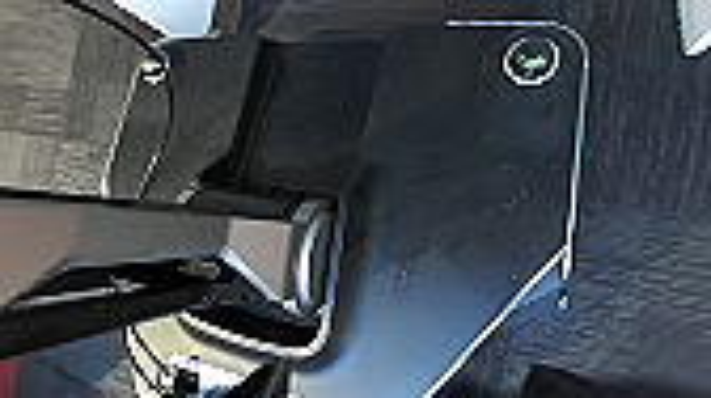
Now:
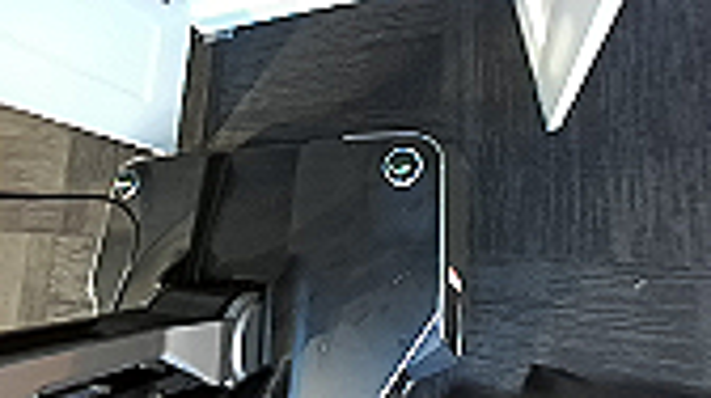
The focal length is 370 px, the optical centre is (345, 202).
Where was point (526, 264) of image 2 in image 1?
[618, 217]
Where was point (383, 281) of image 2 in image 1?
[490, 203]
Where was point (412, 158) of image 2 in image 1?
[548, 49]
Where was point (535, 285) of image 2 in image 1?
[625, 242]
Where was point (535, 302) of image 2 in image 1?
[622, 261]
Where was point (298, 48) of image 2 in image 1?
out of view
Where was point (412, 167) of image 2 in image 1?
[546, 61]
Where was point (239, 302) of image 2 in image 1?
[309, 205]
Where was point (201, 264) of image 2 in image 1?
[243, 169]
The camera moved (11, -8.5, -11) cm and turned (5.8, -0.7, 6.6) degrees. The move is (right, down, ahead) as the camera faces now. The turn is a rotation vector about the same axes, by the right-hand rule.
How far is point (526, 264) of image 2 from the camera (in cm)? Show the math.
Match in image 1: (618, 217)
Lens distortion: small
With the camera's turn undone = (618, 217) rotated by (-5.8, 0.7, -6.6) degrees = (629, 223)
Shift in x = 629 − 526 = 103 px
Pixels from centre = 629 − 345 = 284 px
Depth = (focal length × move right − pixels from centre × move ahead) / shift = (370 × 11 − 284 × (-11)) / 103 = (4070 − (-3124)) / 103 = 7194 / 103 = 69.8 cm
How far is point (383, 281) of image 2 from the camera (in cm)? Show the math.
Match in image 1: (490, 203)
Lens distortion: small
With the camera's turn undone = (490, 203) rotated by (-5.8, 0.7, -6.6) degrees = (497, 223)
Shift in x = 497 − 383 = 114 px
Pixels from centre = 497 − 345 = 152 px
Depth = (focal length × move right − pixels from centre × move ahead) / shift = (370 × 11 − 152 × (-11)) / 114 = (4070 − (-1672)) / 114 = 5742 / 114 = 50.4 cm
